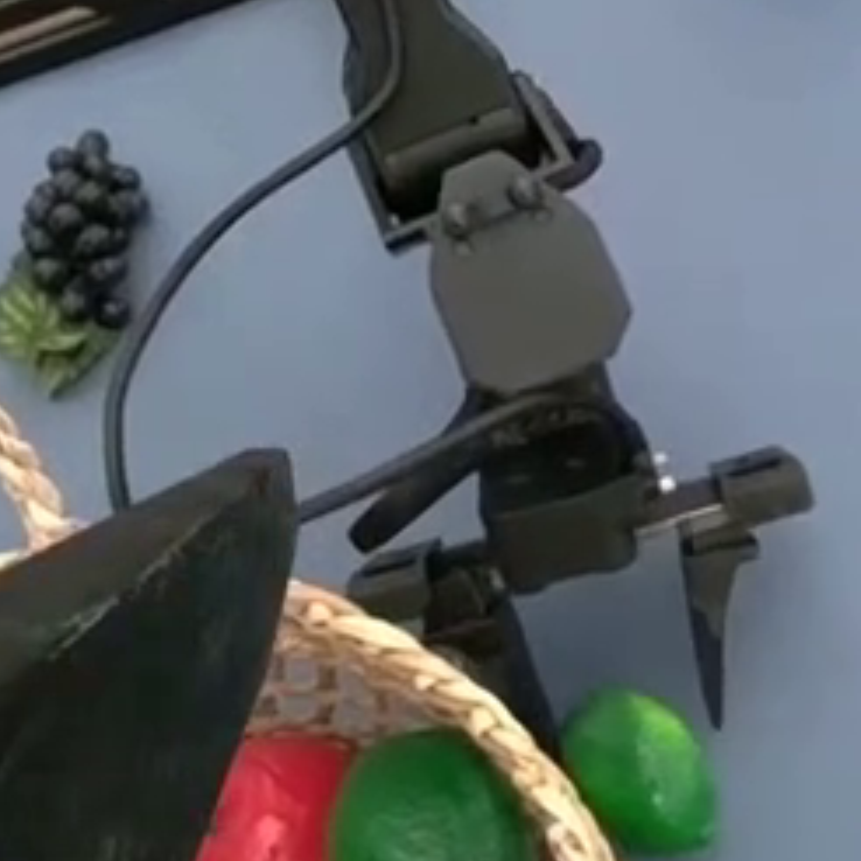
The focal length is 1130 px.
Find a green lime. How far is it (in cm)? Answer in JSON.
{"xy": [638, 768], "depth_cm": 41.2}
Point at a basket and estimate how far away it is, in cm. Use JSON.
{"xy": [344, 645], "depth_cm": 31.8}
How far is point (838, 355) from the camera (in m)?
0.541
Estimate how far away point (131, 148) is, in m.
0.684
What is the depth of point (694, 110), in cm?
63.6
